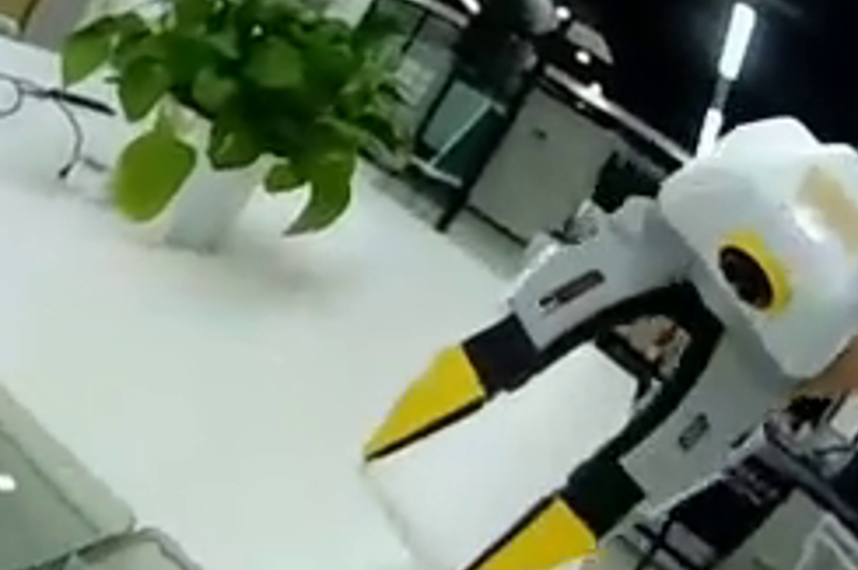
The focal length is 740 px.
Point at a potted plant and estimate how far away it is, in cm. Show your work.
Pixel: (250, 82)
Edges: (122, 209), (320, 11)
Size in pixels = sqrt((320 - 122)**2 + (209 - 11)**2) = 280 px
True size ~ 26.4 cm
Distance = focal length * true size / size in pixels = 740 * 26.4 / 280 = 69.8 cm
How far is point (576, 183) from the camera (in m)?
5.295
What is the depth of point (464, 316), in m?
1.221
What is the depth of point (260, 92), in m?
0.652
